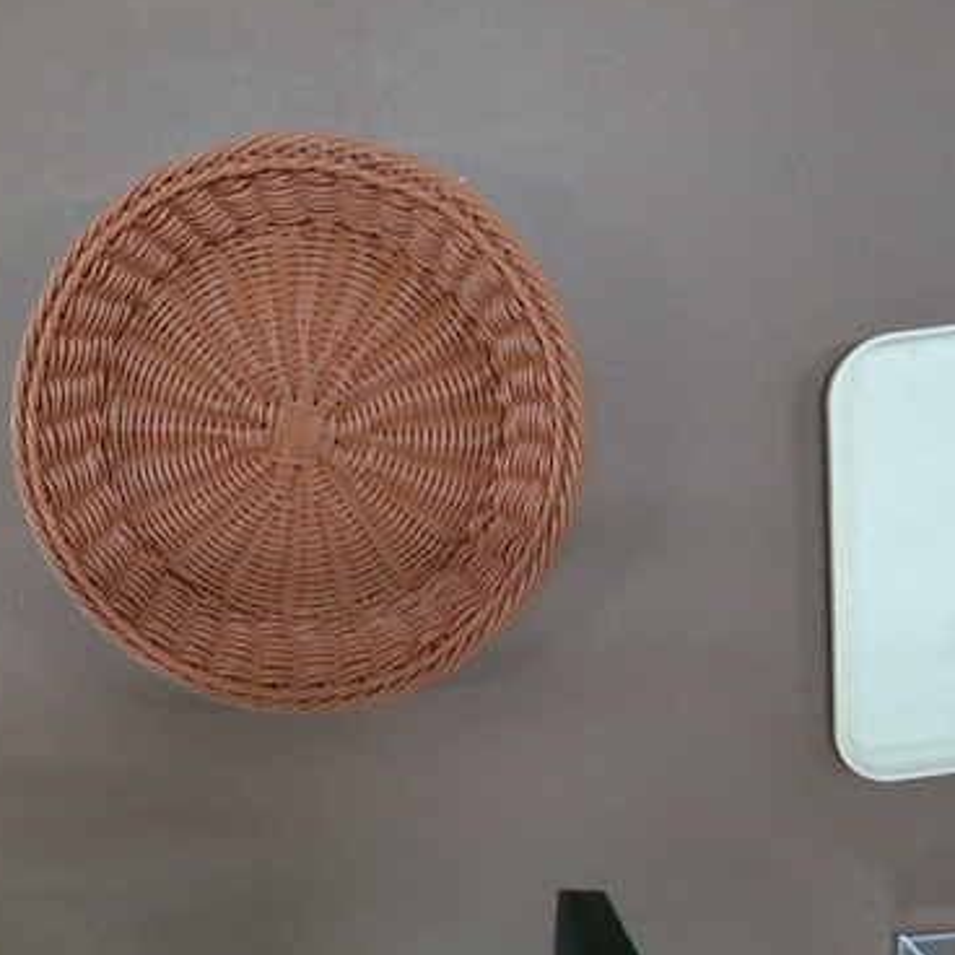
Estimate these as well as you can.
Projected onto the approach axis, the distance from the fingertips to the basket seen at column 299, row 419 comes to 407 millimetres.
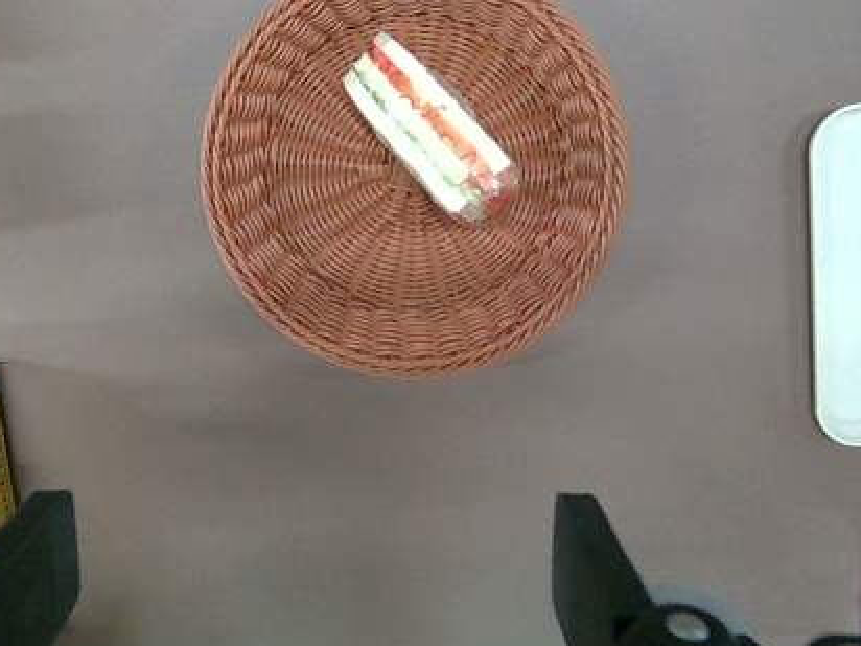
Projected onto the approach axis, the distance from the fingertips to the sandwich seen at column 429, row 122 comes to 362 millimetres.
